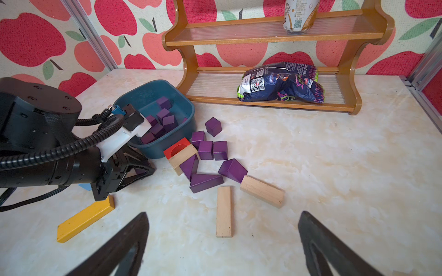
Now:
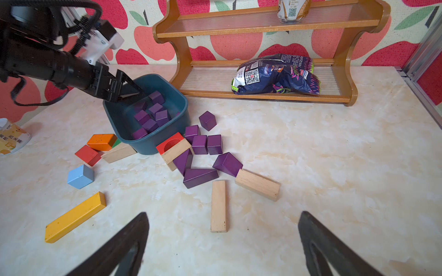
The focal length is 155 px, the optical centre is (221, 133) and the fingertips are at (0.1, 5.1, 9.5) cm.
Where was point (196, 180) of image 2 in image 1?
[202, 185]
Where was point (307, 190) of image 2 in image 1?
[311, 198]
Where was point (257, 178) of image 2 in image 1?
[261, 184]
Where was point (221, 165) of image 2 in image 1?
[226, 171]
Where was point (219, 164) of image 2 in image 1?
[224, 170]
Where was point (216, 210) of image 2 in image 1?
[221, 215]
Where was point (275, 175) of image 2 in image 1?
[279, 182]
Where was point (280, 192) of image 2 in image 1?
[285, 199]
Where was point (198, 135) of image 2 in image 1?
[204, 141]
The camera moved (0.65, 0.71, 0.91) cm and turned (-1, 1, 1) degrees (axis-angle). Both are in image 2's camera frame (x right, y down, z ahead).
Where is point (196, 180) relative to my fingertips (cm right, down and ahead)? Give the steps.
Match in image 1: (202, 185)
Lens distortion: small
With the camera's turn undone = (202, 185) rotated by (1, -1, -1) degrees = (200, 182)
Disparity in x = 200 - 196 = 4 px, too small to triangulate
Estimated depth: about 28.5 cm
Right of the camera: about -4.7 cm
Down from the camera: about 8.1 cm
From the fingertips = (right, down, depth) - fingertips = (-4.7, 8.1, 28.5) - (0.1, 5.1, 9.5) = (-4.8, 3.0, 19.0) cm
Between the fingers? no
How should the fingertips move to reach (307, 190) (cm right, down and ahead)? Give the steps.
Match in image 1: (311, 198)
Lens distortion: small
With the camera's turn undone = (311, 198) rotated by (1, -1, -1) degrees = (308, 193)
Disparity in y = 193 - 190 = 3 px, too small to triangulate
Estimated depth: about 26.7 cm
Right of the camera: about 14.8 cm
Down from the camera: about 9.2 cm
From the fingertips = (right, down, depth) - fingertips = (14.8, 9.2, 26.7) - (0.1, 5.1, 9.5) = (14.7, 4.1, 17.2) cm
Between the fingers? no
